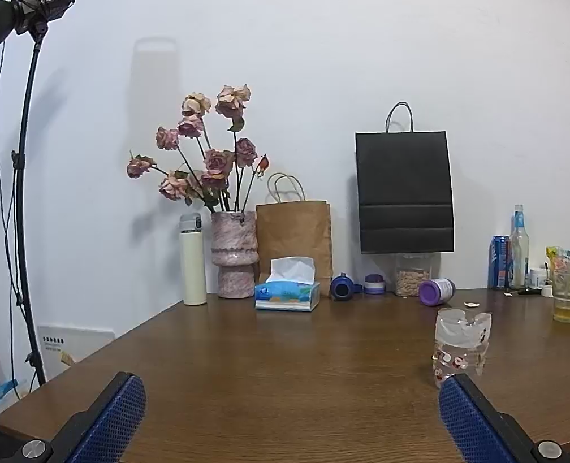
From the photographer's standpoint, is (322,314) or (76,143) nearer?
(322,314)

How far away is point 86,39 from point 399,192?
4.289ft

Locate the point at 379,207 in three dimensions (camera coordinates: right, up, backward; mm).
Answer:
(243, 64, -879)

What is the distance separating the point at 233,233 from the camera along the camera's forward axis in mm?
922

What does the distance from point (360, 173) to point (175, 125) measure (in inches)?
23.58

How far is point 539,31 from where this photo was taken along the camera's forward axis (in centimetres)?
88.8

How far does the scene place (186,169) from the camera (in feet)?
3.400

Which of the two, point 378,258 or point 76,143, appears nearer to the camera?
point 378,258

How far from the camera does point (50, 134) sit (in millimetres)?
1111

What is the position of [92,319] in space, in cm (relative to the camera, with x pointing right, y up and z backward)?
(-71.0, -30.4, -111.4)

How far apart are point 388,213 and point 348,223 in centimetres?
15.5

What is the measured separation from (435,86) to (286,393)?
98.5 centimetres

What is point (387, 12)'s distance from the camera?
3.158 feet

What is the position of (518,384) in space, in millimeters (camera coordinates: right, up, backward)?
(299, -185, -340)

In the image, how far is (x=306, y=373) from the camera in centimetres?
44.0

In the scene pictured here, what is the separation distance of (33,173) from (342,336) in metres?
1.309

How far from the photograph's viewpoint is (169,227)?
3.497 ft

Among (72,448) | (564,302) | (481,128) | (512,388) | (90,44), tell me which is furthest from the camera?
(90,44)

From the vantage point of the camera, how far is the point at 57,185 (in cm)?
111.1

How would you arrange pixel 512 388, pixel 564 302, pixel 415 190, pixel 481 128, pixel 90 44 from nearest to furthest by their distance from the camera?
pixel 512 388, pixel 564 302, pixel 415 190, pixel 481 128, pixel 90 44

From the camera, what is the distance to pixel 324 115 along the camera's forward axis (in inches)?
39.34

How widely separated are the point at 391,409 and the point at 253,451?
0.158 m

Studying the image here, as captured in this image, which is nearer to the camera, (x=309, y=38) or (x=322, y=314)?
(x=322, y=314)
